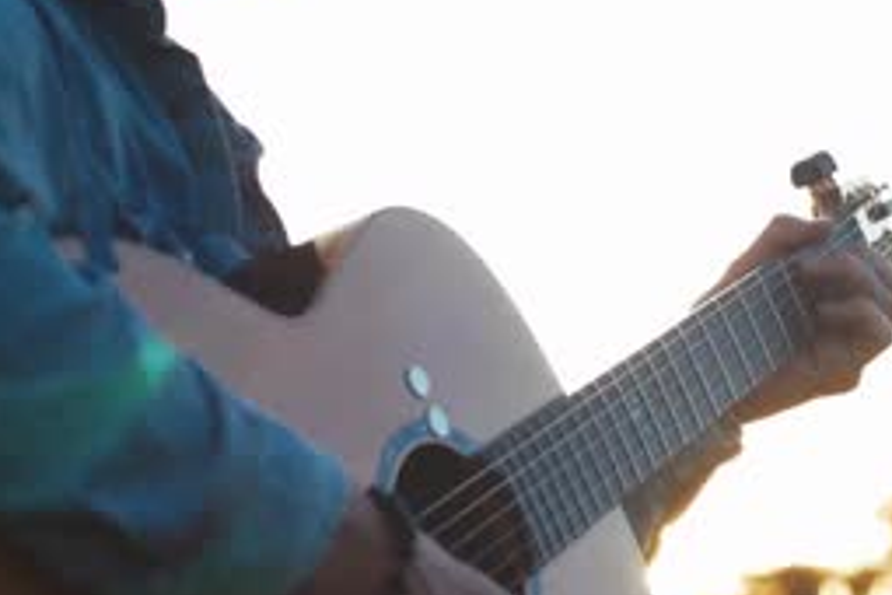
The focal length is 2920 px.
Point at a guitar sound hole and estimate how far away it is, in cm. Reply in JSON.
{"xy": [470, 512], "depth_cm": 157.3}
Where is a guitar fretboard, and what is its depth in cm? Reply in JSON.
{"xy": [645, 407], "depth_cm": 186.6}
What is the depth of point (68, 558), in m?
1.213
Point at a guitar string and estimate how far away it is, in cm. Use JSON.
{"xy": [589, 414], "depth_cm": 176.7}
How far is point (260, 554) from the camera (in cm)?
124.6
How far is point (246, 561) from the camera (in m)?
1.243
